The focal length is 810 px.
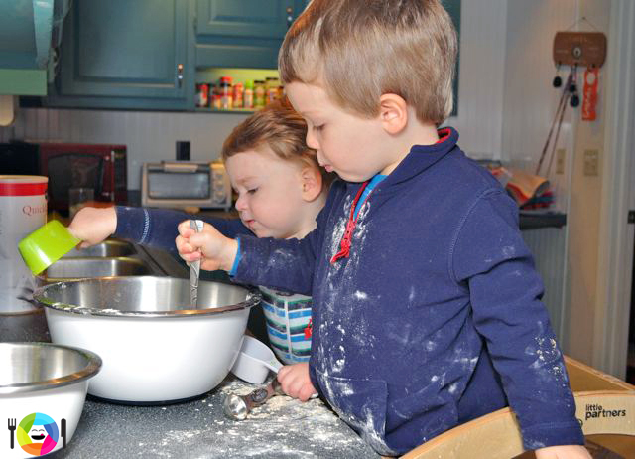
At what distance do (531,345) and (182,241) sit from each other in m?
0.46

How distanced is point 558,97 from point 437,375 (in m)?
3.20

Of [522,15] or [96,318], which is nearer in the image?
[96,318]

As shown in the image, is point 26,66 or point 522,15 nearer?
point 26,66

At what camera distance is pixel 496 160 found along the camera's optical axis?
15.0 ft

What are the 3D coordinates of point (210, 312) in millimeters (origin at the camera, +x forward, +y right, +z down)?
(856, -113, 88)

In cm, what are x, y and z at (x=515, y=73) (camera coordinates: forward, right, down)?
(444, 109, -86)

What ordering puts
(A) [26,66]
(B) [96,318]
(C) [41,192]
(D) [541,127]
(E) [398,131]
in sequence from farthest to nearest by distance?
1. (D) [541,127]
2. (A) [26,66]
3. (C) [41,192]
4. (E) [398,131]
5. (B) [96,318]

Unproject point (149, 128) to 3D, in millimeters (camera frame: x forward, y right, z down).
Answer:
(4176, -870, -521)

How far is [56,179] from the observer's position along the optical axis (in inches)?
143

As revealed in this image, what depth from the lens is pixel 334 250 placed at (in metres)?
1.05

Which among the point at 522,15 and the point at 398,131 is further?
the point at 522,15

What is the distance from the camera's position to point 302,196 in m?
1.42

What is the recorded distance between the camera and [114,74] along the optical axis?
12.5ft

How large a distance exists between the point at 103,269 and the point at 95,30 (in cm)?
228

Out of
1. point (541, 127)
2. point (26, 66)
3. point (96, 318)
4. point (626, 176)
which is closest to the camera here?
point (96, 318)

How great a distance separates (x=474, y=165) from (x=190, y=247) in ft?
1.24

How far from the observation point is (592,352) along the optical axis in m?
3.60

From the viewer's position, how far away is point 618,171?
343 cm

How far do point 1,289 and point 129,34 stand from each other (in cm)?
273

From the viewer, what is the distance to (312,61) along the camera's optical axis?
975 mm

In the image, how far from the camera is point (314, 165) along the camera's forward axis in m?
1.42

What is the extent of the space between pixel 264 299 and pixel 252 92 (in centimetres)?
290
